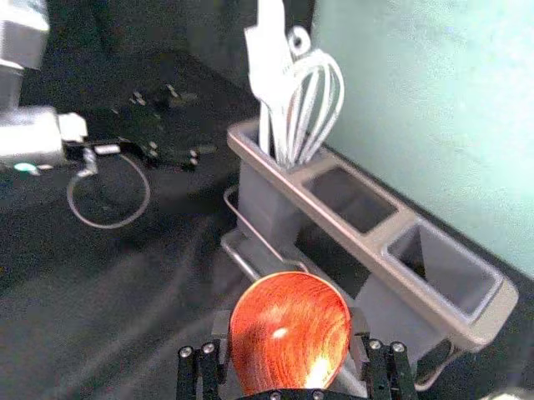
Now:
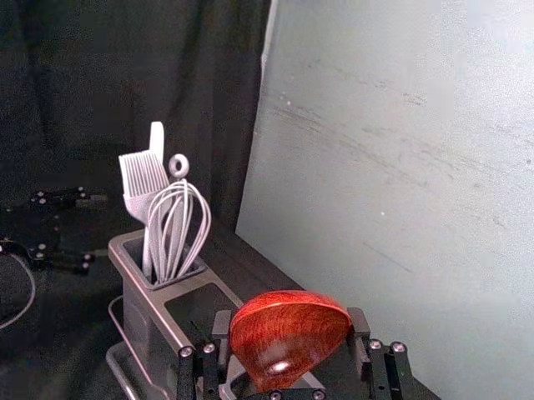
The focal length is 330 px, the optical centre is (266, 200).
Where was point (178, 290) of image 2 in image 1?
[312, 173]
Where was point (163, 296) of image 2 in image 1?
[298, 178]
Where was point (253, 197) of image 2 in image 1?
hidden
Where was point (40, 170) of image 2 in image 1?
[109, 82]
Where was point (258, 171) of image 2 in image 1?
hidden
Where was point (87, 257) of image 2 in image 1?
[193, 153]
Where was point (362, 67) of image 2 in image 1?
out of view
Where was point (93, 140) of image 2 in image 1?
[150, 47]
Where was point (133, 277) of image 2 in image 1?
[263, 162]
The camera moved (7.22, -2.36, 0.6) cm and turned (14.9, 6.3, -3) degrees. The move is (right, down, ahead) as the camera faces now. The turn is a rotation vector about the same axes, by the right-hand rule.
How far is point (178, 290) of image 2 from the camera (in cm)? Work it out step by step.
Match in image 1: (312, 173)
Lens distortion: small
Corrected for the turn = (312, 173) rotated by (-14.9, -6.3, 3) degrees = (275, 261)
Parallax in x = 275 - 178 = 97 px
Pixels from centre = 275 - 266 = 9 px
Depth = (focal length × move right - pixels from centre × move ahead) / parallax = (330 × 7.22 - 9 × 0.6) / 97 = (2382.6 - 5.4) / 97 = 2377.2 / 97 = 24.5 cm
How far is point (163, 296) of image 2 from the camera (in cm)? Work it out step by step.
Match in image 1: (298, 178)
Lens distortion: small
Corrected for the turn = (298, 178) rotated by (-14.9, -6.3, 3) degrees = (260, 265)
Parallax in x = 260 - 163 = 97 px
Pixels from centre = 260 - 266 = -6 px
Depth = (focal length × move right - pixels from centre × move ahead) / parallax = (330 × 7.22 - (-6) × 0.6) / 97 = (2382.6 - (-3.6)) / 97 = 2386.2 / 97 = 24.6 cm
